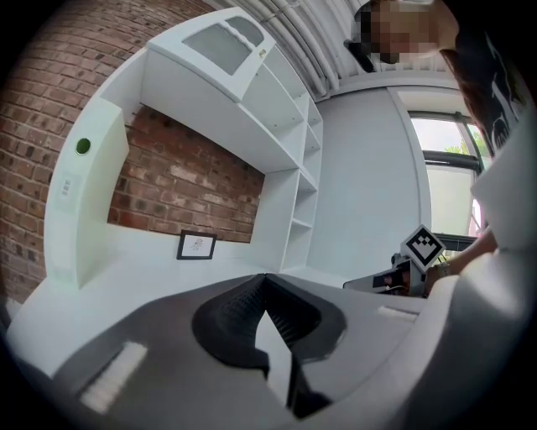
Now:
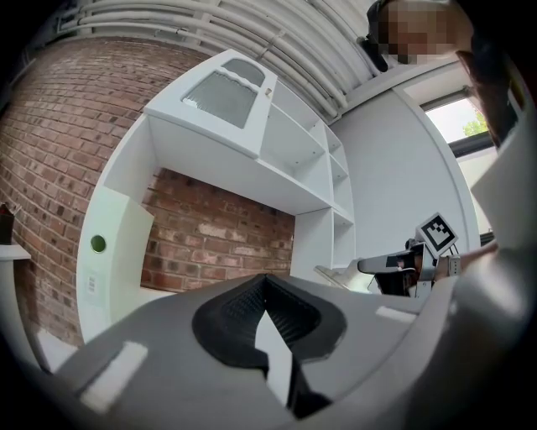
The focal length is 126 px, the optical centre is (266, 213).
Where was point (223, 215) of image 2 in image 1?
[196, 160]
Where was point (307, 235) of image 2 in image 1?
[273, 191]
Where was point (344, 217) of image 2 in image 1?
[310, 182]
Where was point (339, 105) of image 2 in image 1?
[330, 86]
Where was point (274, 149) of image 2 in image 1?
[256, 107]
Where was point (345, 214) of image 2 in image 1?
[311, 180]
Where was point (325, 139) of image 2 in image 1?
[306, 110]
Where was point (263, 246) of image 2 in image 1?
[231, 197]
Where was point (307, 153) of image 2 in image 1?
[287, 118]
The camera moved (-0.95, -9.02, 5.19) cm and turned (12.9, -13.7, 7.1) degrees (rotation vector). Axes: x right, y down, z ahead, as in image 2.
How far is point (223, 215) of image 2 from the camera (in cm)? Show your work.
In image 1: (196, 160)
Lens distortion: too large to triangulate
Depth ≈ 56.4 cm
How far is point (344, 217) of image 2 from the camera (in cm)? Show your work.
In image 1: (310, 182)
Lens distortion: too large to triangulate
Depth ≈ 59.8 cm
